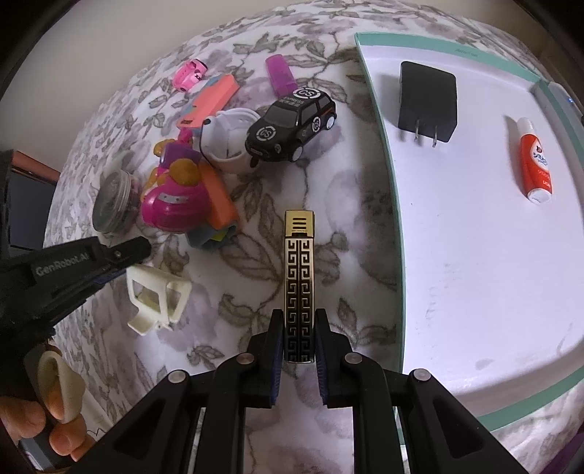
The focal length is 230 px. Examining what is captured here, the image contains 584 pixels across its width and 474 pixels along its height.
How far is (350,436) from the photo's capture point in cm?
10.9

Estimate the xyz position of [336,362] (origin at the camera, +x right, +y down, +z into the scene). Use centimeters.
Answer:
(1.5, 4.0, 7.9)

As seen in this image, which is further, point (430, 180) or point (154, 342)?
point (154, 342)

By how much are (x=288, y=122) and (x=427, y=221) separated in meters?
0.099

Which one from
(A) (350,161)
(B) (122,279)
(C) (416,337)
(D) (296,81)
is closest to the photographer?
(C) (416,337)

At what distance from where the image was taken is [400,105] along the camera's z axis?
0.104m

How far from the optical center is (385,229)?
12.4 centimetres

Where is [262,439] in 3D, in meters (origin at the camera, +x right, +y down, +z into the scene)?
(-0.025, 0.135, 0.124)

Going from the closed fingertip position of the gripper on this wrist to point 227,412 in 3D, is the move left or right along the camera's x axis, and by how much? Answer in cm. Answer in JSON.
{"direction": "left", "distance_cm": 2.1}

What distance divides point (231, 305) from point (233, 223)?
0.054 meters

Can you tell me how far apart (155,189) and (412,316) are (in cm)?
15.6

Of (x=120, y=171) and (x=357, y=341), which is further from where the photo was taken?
(x=120, y=171)

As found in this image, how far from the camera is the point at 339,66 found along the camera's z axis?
0.148m

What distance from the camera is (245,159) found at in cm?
13.7

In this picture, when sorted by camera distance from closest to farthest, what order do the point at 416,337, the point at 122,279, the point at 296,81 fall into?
the point at 416,337
the point at 296,81
the point at 122,279

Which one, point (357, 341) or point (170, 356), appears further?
point (170, 356)

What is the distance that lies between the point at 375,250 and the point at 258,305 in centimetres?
7.9

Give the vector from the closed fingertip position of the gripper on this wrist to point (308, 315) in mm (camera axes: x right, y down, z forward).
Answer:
(5, -7, -20)

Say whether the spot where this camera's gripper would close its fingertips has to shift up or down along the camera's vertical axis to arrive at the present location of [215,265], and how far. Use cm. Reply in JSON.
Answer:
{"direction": "up", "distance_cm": 3.0}

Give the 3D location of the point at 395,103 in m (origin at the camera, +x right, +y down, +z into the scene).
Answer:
(0.075, -0.116, 0.127)

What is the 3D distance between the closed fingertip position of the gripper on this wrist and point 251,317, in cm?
3.1

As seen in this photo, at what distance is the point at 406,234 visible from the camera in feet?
0.384

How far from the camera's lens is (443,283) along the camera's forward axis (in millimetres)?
108

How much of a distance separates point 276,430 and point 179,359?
3.70 inches

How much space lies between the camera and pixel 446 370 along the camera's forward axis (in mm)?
99

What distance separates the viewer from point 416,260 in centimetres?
11.4
